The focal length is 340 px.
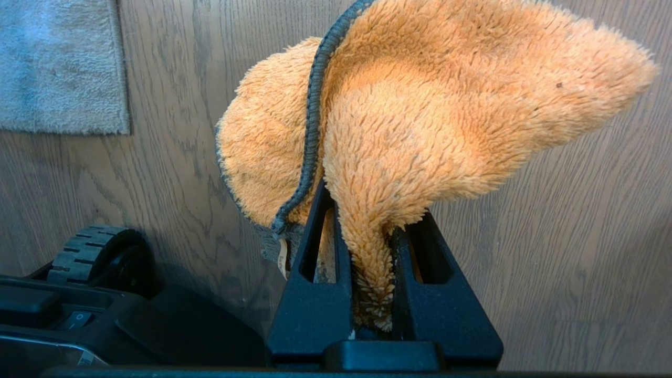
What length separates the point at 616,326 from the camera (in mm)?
545

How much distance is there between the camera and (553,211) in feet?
1.597

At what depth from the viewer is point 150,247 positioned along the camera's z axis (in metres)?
0.530

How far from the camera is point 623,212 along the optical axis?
479 mm

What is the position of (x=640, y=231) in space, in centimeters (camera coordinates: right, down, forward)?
(44.5, 6.3, 48.7)

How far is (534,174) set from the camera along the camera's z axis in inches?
18.41

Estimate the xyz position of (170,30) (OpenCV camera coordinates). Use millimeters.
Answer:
(-213, -202, 430)

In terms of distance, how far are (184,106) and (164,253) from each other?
9.28 inches

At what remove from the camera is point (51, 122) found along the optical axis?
1.465 ft

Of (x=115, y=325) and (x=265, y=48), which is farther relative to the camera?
(x=265, y=48)

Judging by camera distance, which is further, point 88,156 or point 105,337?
point 88,156

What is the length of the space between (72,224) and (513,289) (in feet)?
2.311

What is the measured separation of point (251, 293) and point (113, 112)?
13.05 inches

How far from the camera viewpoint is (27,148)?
0.489m

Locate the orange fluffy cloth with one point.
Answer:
[419,105]

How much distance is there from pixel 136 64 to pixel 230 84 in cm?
12.8

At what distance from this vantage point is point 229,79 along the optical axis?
44.6cm

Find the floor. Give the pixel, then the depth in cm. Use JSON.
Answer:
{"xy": [578, 235], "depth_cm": 49.7}

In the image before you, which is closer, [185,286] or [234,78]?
[234,78]
